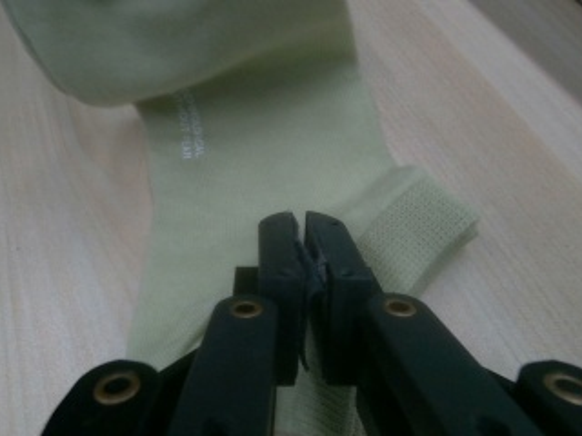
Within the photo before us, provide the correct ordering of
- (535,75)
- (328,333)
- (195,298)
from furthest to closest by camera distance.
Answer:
(535,75), (195,298), (328,333)

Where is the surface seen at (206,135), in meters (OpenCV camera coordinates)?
(-0.028, -0.027, 0.129)

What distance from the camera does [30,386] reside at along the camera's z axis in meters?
0.107

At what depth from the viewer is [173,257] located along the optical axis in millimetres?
121

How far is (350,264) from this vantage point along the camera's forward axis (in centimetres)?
7.6

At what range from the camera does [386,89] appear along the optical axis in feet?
0.473

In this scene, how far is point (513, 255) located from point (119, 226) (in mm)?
121

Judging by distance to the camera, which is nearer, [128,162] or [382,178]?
[382,178]

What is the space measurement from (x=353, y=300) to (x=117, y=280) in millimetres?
81

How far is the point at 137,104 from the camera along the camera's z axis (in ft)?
0.471

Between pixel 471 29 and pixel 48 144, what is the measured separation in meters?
0.165

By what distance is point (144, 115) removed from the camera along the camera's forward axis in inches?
5.58

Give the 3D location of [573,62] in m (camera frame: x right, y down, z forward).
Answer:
(0.098, -0.054, 0.145)

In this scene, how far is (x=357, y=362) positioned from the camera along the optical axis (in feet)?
0.244

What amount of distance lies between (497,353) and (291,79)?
4.22 inches

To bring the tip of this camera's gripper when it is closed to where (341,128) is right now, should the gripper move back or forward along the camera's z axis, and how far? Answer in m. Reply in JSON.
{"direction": "forward", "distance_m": 0.019}

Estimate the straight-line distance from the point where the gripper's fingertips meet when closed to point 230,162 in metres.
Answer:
0.034

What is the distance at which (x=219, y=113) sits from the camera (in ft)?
0.439

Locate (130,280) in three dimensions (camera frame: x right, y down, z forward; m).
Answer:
(-0.050, 0.020, 0.119)

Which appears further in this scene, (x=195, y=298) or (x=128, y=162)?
(x=128, y=162)

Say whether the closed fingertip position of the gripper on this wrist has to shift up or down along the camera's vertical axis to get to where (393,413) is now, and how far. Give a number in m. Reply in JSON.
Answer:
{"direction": "down", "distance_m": 0.021}

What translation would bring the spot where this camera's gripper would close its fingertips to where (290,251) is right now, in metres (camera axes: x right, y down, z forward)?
(0.000, -0.002, -0.032)

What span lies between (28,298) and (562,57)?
0.650ft

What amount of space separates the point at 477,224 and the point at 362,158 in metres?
0.039

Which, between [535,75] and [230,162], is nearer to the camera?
[230,162]

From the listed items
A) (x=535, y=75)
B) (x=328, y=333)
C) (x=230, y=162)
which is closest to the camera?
(x=328, y=333)

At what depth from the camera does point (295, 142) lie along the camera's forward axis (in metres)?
0.126
